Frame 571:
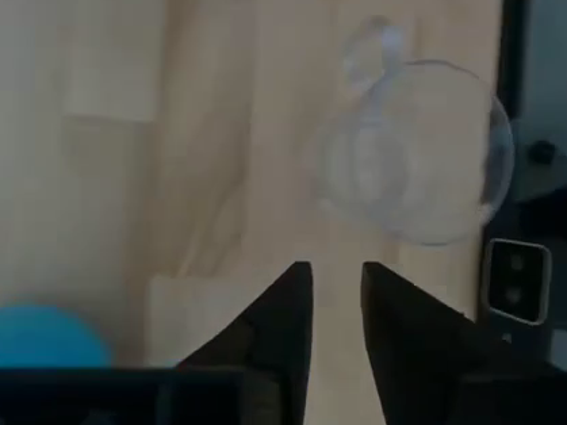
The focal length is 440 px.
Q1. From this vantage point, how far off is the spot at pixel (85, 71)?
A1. 0.224 m.

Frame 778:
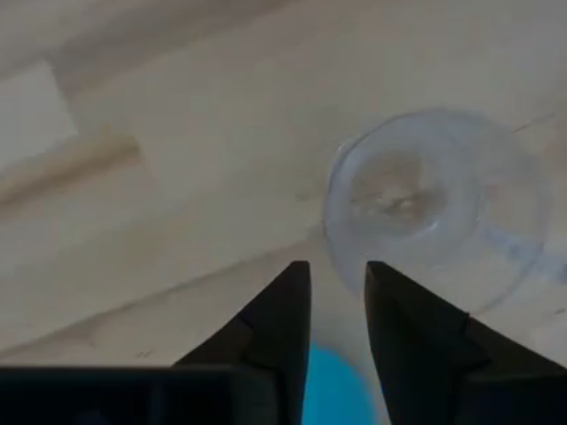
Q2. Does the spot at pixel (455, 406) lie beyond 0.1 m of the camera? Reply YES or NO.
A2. NO.

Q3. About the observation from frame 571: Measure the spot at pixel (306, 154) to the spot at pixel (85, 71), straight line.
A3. 0.123 m.

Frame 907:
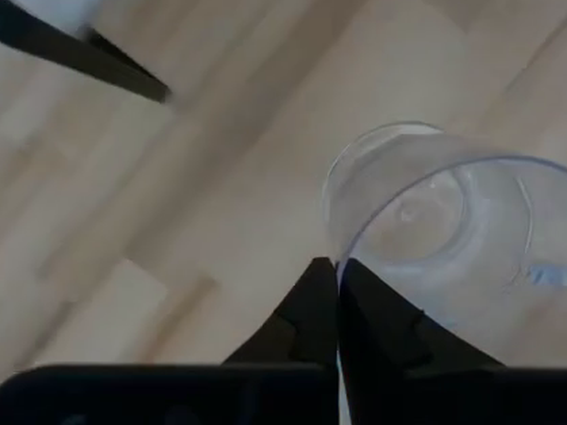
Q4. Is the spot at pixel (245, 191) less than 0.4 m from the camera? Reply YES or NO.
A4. YES.

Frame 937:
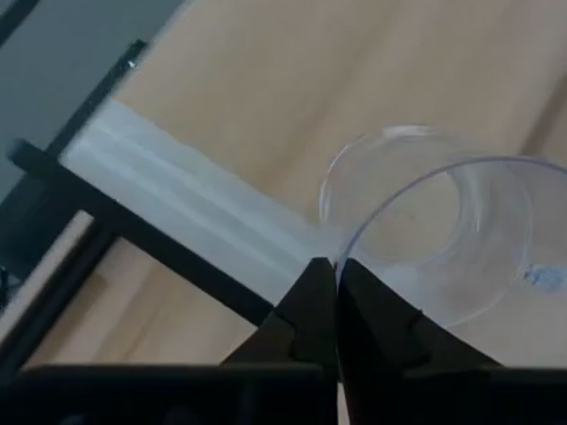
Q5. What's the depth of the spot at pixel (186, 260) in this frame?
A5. 0.184 m.

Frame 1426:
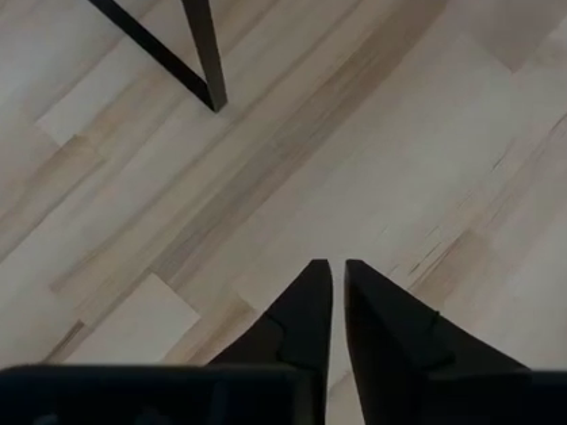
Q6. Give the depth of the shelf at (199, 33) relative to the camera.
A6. 0.184 m.

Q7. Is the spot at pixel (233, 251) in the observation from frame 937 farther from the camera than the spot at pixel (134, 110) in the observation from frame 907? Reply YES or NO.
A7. NO.

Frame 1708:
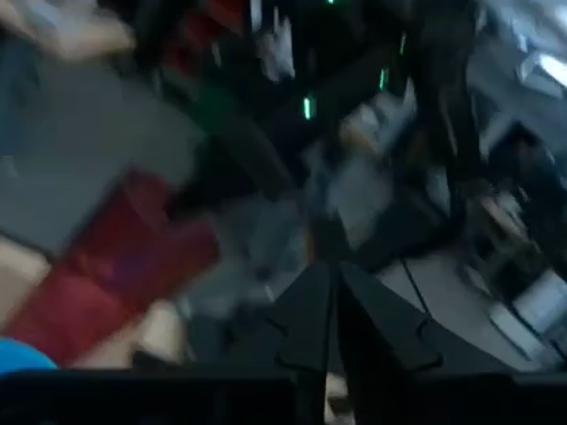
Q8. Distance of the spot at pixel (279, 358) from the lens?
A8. 0.061 m.

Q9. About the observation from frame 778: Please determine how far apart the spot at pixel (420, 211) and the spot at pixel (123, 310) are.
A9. 0.173 m.

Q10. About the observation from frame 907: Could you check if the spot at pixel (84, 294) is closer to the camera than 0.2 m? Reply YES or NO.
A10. NO.

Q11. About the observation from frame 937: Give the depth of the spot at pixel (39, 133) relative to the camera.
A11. 1.310 m.

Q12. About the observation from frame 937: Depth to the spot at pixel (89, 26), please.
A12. 1.383 m.

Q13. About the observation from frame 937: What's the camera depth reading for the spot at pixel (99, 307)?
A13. 0.365 m.

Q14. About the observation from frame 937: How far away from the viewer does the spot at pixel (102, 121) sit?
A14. 0.233 m.

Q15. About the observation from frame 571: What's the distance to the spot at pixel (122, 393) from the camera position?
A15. 0.035 m.

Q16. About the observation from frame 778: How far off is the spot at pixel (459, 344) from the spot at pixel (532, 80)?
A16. 0.198 m.

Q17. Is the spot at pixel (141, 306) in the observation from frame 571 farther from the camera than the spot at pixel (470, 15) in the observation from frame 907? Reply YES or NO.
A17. NO.

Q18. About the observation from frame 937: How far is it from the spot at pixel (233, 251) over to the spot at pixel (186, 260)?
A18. 0.038 m.

